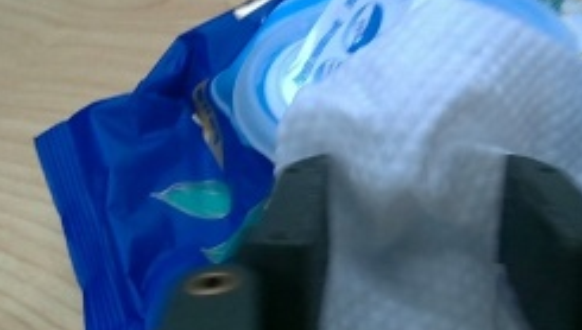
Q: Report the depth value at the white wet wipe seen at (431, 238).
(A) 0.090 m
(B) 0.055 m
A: (A) 0.090 m
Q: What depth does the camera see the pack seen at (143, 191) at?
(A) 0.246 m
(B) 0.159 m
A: (B) 0.159 m
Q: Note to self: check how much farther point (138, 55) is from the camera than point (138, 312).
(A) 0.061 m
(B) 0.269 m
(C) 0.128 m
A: (C) 0.128 m
